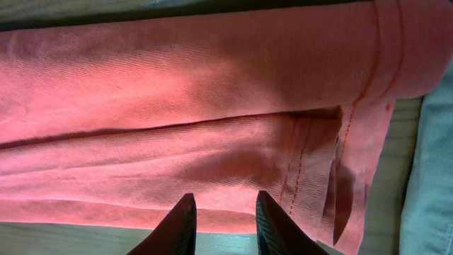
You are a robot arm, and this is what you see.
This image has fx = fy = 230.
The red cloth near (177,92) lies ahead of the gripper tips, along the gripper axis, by 0.026 meters.
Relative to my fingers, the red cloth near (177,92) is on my left.
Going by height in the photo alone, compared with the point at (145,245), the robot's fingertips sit higher.
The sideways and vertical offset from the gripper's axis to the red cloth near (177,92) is 0.021 meters to the left and 0.043 meters up.
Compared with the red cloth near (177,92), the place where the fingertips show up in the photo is lower.
